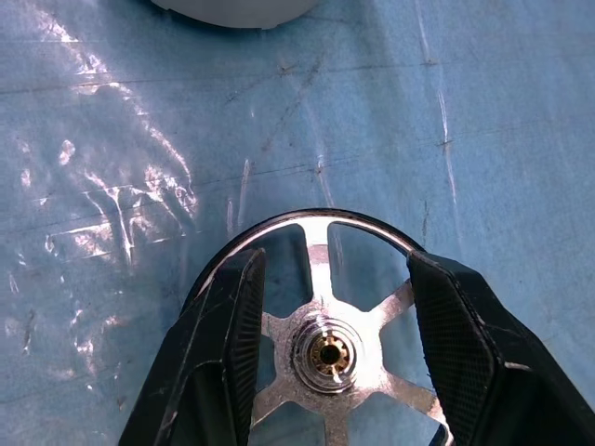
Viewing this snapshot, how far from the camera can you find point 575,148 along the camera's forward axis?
176 mm

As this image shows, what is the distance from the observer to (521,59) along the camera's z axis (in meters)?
0.170

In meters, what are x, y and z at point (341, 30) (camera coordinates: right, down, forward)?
(0.018, -0.074, 0.139)

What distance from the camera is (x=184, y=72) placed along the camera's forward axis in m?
0.114

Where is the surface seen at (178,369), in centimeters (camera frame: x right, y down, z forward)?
(-1.9, 2.4, 6.2)

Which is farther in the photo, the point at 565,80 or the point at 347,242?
the point at 565,80

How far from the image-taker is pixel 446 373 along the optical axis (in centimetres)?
7.8

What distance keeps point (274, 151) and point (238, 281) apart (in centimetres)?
5.5

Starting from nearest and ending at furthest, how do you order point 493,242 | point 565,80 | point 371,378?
point 371,378, point 493,242, point 565,80

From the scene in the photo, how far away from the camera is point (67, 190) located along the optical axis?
0.100 meters

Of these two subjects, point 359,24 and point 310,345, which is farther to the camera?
point 359,24

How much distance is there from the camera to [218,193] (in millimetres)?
113

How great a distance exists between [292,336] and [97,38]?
0.339 ft

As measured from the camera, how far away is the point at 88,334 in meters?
0.097

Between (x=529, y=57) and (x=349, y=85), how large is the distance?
101 millimetres

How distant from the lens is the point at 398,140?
141 millimetres

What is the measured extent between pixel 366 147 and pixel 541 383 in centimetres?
9.5

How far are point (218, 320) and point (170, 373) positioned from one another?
0.50 inches

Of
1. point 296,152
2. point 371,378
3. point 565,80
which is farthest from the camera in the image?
point 565,80

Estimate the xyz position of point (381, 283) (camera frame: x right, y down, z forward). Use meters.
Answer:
(0.029, 0.020, 0.125)

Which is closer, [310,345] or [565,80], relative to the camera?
[310,345]

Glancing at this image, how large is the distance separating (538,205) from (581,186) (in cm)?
3.1

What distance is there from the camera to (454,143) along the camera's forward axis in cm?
15.1
